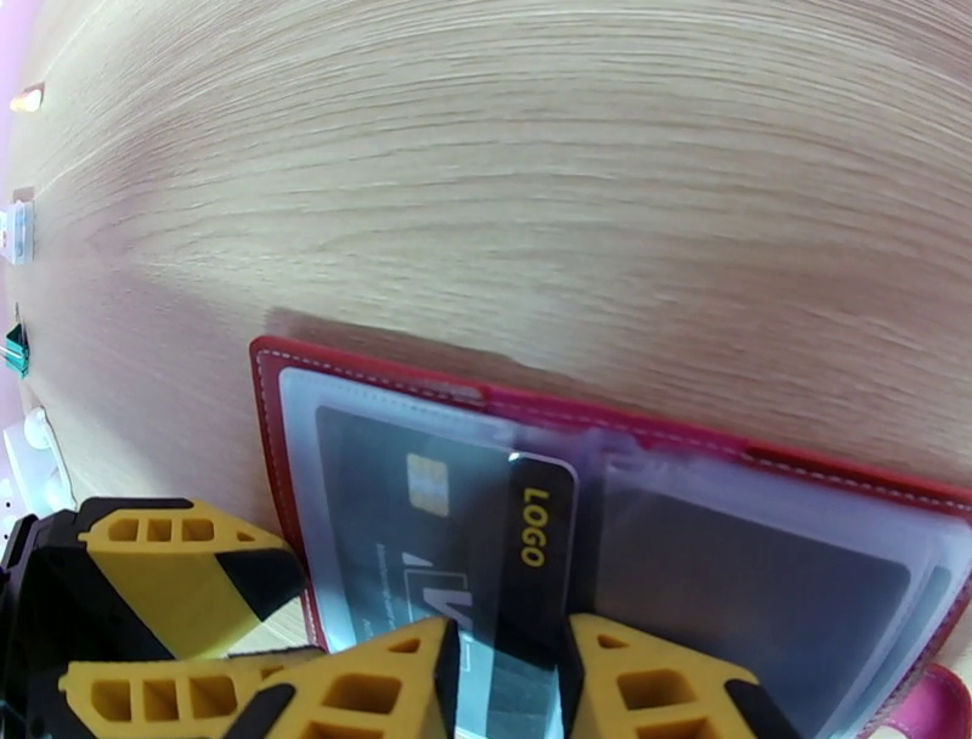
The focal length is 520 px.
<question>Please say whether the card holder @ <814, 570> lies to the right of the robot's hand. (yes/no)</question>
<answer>Yes</answer>
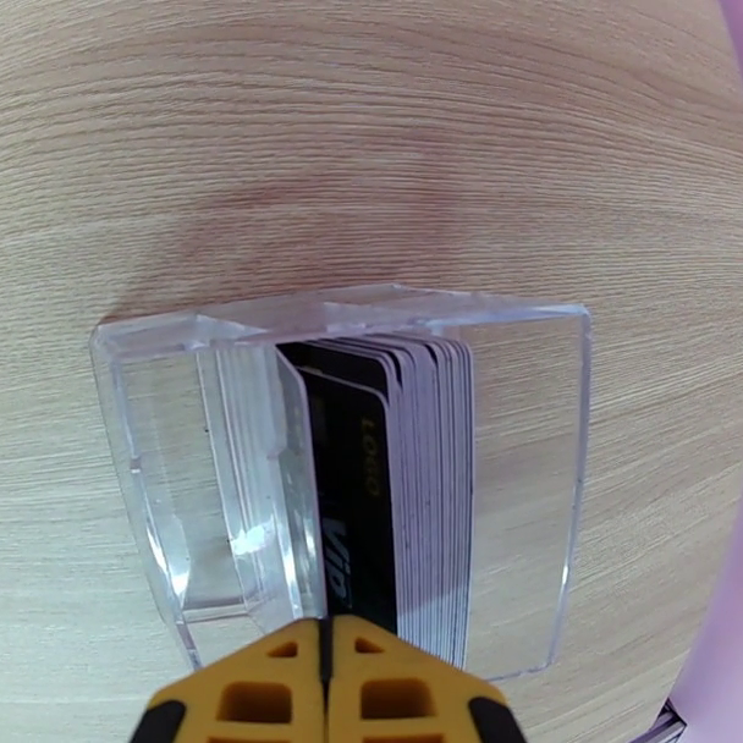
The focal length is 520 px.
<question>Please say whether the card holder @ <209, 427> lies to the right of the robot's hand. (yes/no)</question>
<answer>No</answer>
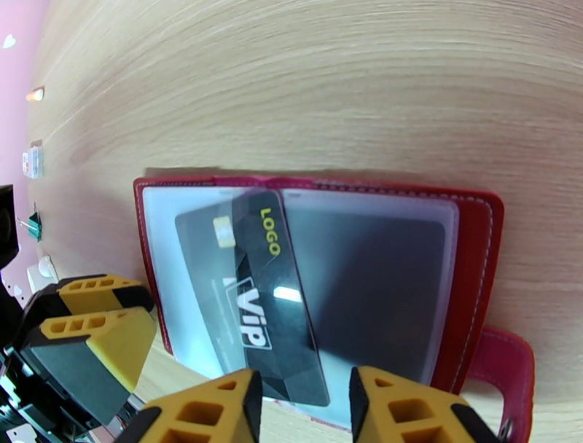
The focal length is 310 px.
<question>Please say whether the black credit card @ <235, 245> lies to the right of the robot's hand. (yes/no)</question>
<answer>No</answer>
